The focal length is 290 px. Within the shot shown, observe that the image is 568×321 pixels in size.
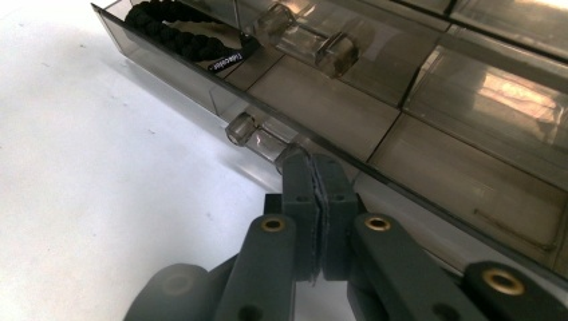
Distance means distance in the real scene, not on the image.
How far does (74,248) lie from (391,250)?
120 millimetres

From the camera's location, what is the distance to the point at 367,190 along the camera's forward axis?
0.326 feet

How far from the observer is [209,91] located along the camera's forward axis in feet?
0.384

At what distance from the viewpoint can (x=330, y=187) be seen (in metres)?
0.077

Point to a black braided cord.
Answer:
[181, 34]

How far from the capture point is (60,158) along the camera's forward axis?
135 millimetres

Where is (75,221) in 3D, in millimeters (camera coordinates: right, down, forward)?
(-86, 25, 119)

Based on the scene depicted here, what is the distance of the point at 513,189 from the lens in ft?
0.390

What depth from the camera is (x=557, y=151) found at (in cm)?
7.5

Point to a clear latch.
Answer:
(251, 131)

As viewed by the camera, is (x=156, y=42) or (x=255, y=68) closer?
(x=156, y=42)

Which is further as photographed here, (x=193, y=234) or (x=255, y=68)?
(x=255, y=68)

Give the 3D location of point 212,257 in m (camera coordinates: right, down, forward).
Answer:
(-0.027, 0.037, 0.111)

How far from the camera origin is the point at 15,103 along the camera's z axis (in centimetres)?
15.3

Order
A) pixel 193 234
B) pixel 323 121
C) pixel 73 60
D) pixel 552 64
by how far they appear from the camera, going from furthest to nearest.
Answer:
pixel 73 60
pixel 323 121
pixel 193 234
pixel 552 64

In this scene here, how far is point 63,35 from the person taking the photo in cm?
18.0

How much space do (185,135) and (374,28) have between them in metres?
0.095

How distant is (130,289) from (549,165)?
0.139 meters

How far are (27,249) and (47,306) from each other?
2.6 cm
